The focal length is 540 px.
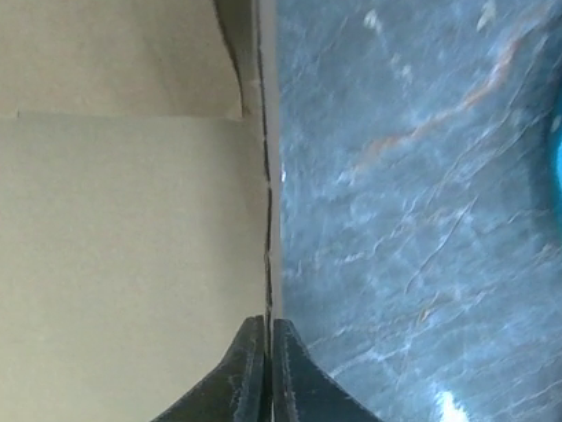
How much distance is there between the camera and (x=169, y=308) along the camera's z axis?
0.731 feet

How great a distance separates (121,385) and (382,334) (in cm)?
12.5

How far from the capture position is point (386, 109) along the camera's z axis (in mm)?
222

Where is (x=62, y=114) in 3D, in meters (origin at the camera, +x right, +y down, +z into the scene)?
(-0.079, -0.034, 0.196)

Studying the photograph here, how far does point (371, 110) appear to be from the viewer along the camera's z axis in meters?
0.22

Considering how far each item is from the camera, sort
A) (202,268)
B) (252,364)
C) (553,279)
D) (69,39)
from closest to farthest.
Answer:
(252,364) < (69,39) < (202,268) < (553,279)

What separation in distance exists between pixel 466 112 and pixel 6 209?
189 mm

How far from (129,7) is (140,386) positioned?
6.07 inches

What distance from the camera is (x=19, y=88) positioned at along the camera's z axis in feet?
0.62

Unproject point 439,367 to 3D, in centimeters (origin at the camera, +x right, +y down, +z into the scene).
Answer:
(8.2, 8.2, 27.4)

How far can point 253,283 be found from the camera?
0.738 feet

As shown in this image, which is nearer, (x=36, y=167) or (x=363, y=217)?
(x=36, y=167)

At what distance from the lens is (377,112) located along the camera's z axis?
22.2 cm

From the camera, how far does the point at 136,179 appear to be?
20.5 cm

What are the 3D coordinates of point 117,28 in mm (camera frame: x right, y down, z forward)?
(-55, -62, 187)

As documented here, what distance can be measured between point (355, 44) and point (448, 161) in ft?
0.22

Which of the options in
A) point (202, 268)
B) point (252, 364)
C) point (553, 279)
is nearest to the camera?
point (252, 364)

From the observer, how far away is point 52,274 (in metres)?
0.21

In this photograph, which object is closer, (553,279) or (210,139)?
(210,139)

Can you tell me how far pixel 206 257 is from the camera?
0.716 ft

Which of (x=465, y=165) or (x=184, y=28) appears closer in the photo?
(x=184, y=28)

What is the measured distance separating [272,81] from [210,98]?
26mm
